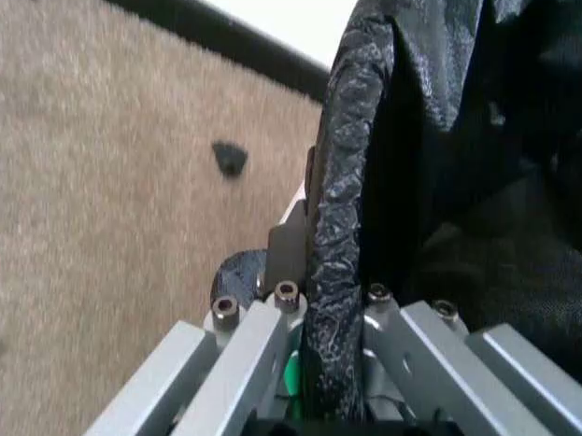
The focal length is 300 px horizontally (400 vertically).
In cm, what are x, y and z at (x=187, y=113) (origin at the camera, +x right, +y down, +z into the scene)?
(-13.2, -10.0, 38.4)

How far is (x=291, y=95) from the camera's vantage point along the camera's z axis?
1.596 ft

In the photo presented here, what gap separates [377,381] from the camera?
3.64 inches

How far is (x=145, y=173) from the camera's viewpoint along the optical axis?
0.338m

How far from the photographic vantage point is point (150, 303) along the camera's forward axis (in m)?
0.306

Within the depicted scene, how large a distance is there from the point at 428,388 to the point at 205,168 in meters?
0.345

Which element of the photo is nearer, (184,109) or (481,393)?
(481,393)

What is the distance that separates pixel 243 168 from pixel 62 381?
25.4cm

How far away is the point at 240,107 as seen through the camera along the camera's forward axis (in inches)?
16.90

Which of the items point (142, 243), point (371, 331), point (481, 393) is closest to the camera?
point (481, 393)

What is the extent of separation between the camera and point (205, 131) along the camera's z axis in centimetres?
39.1

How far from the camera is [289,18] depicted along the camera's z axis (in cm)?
39.9

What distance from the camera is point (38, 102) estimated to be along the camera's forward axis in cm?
30.1

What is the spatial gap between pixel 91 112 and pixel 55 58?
5.5 cm

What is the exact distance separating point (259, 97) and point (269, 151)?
0.219ft

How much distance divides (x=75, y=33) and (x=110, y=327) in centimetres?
25.1

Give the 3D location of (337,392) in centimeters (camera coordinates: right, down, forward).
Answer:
(1.3, 3.7, 8.5)

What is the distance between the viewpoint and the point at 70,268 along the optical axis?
0.279 metres

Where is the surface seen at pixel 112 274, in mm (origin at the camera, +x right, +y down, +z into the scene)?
(-176, 42, 295)

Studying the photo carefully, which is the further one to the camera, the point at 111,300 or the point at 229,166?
the point at 229,166

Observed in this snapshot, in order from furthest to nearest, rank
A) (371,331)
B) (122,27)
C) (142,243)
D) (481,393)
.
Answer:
(122,27)
(142,243)
(371,331)
(481,393)

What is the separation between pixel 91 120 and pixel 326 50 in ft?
1.024

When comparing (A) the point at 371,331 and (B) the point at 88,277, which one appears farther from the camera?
(B) the point at 88,277
